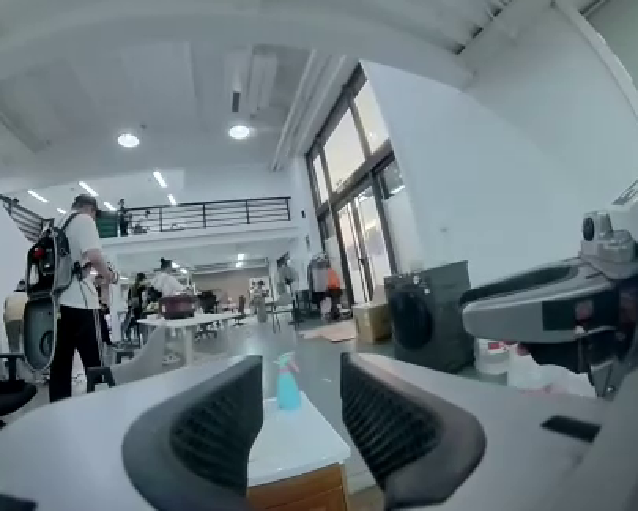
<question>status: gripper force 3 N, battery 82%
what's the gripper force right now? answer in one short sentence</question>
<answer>the gripper force is 3 N.</answer>
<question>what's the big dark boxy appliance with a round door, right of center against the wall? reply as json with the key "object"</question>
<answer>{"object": "washing machine"}</answer>
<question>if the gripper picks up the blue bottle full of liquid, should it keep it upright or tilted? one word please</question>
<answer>upright</answer>
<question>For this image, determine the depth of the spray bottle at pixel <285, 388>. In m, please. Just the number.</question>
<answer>0.83</answer>
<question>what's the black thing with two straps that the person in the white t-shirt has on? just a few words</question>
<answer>a black backpack</answer>
